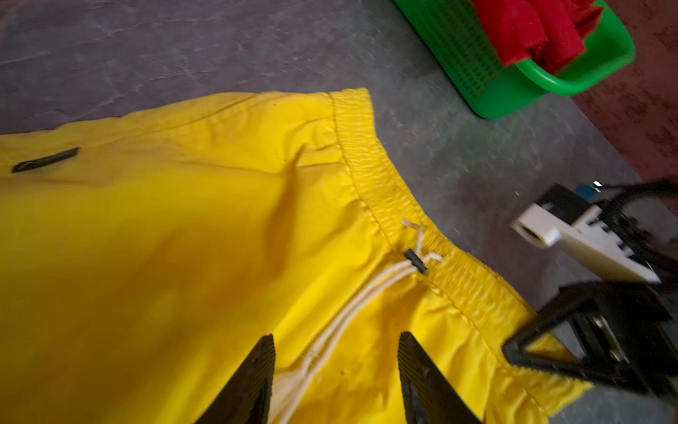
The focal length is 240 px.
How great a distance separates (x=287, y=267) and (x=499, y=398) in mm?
198

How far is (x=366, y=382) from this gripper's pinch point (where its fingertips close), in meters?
0.115

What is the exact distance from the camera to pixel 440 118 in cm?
32.9

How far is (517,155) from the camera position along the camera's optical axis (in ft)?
1.134

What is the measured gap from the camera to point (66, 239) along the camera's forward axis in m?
0.164

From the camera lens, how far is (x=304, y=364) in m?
0.177

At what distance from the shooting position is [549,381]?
189mm

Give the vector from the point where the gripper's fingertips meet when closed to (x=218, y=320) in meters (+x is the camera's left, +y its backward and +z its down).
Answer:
(0.082, -0.074, 0.022)

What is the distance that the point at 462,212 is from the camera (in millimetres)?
286

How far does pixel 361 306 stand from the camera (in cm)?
19.8

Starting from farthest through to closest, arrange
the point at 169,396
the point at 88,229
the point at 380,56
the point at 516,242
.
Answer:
the point at 380,56 → the point at 516,242 → the point at 88,229 → the point at 169,396

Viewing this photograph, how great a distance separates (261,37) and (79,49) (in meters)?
0.178

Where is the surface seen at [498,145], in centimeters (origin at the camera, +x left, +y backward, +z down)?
(-23.4, -34.3, -8.8)

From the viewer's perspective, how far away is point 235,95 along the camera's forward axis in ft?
0.768

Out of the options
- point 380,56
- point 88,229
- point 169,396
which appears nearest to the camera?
point 169,396

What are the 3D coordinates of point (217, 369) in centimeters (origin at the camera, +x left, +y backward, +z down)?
(7.7, -15.4, 9.6)

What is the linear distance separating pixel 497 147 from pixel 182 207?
39.4cm

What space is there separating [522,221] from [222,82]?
0.328 meters

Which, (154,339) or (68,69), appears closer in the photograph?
(154,339)

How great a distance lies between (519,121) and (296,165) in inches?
14.54

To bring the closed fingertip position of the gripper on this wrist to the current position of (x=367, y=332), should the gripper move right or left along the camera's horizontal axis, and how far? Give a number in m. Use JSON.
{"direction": "right", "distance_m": 0.026}

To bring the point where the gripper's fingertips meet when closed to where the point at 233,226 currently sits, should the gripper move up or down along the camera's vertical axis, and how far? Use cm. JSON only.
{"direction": "up", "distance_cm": 3.8}

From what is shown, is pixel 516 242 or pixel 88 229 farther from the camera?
pixel 516 242

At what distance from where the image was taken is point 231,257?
0.189 m

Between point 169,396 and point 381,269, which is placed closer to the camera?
point 169,396

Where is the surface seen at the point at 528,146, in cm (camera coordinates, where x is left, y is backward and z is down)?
(-29.0, -35.9, -9.0)

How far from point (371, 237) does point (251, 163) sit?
0.127m
